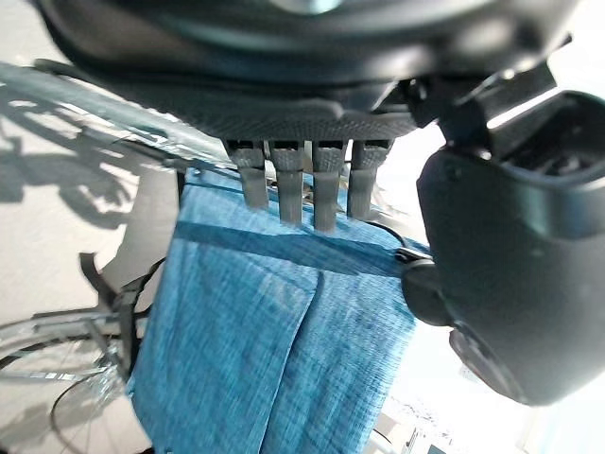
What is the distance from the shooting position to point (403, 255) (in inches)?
11.62

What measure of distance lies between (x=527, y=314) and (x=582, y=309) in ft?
0.04

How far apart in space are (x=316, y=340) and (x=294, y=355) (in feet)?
0.12

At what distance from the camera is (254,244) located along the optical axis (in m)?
0.40

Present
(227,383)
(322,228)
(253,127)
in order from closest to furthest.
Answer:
(253,127) → (322,228) → (227,383)

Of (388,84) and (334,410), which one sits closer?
(388,84)

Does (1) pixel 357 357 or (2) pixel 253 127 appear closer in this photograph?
(2) pixel 253 127

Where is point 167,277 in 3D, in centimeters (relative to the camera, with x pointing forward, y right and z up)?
(49.8, -26.2, -7.2)

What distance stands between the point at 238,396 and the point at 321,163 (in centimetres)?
37.1

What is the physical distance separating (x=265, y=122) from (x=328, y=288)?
0.28 m

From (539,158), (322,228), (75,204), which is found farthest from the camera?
(75,204)

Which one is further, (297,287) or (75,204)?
(75,204)

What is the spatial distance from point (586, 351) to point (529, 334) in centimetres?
1.3

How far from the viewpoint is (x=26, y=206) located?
0.60 m

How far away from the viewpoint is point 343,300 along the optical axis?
31.8 cm

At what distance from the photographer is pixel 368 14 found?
0.140 ft

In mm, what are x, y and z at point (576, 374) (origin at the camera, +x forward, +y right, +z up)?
(75, 69, -37)

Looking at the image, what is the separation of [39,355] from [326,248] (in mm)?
847

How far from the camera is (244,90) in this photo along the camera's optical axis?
55 mm

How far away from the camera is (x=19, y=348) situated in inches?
26.13

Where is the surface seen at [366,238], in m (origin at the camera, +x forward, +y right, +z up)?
(0.324, 0.056, -0.002)

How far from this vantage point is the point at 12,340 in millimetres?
647

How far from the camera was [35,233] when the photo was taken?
0.63 meters
